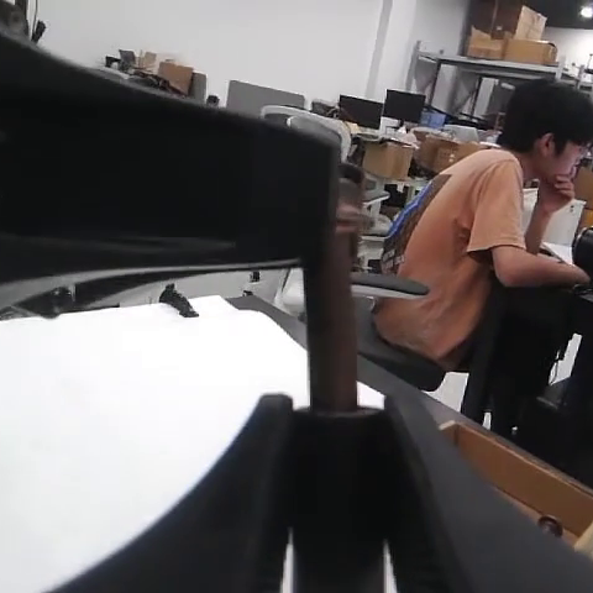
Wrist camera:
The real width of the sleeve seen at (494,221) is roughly 0.113 metres.
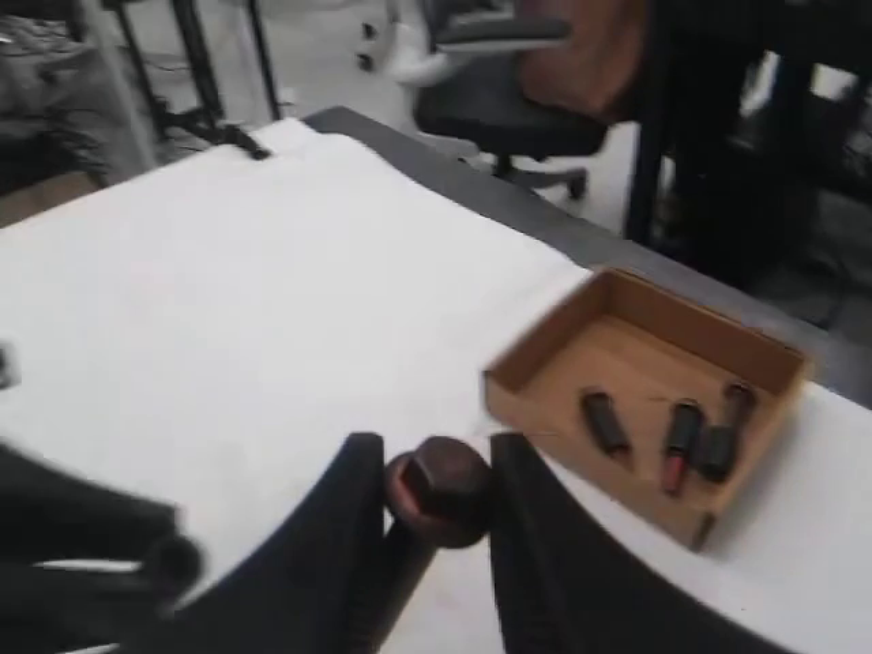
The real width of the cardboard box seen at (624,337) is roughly 0.160 metres.
